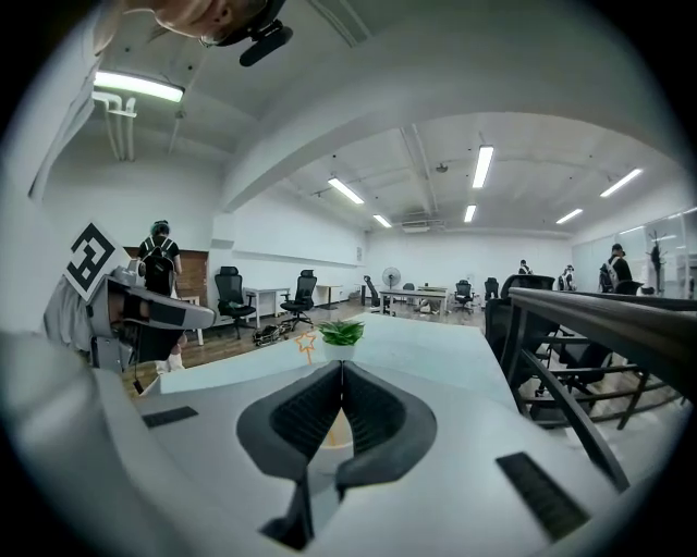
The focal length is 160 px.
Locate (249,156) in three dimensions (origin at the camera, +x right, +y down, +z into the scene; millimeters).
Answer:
(-1320, -1694, 1735)

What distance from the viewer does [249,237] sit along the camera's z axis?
293.8 cm

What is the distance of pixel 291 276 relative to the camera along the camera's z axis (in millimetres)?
3898

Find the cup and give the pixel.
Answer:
(334, 430)

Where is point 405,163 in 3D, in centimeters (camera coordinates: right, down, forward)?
(122.7, -242.1, 289.1)

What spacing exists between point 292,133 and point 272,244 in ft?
8.130

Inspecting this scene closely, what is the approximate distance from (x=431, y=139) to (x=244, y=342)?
184.09 inches

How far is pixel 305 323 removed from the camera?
128.10 inches

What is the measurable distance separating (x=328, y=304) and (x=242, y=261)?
2.808m

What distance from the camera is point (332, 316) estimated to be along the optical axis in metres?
4.034

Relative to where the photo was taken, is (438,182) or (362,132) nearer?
(362,132)

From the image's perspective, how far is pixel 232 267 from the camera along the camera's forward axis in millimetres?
2582

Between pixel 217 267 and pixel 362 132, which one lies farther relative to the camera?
pixel 217 267

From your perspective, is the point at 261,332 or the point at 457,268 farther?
the point at 457,268

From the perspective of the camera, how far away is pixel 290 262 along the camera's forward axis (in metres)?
3.840

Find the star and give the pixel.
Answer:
[306, 343]

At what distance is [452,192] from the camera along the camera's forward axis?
12.905 ft

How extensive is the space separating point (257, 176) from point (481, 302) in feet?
21.771

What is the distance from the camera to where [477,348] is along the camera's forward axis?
21.71 inches
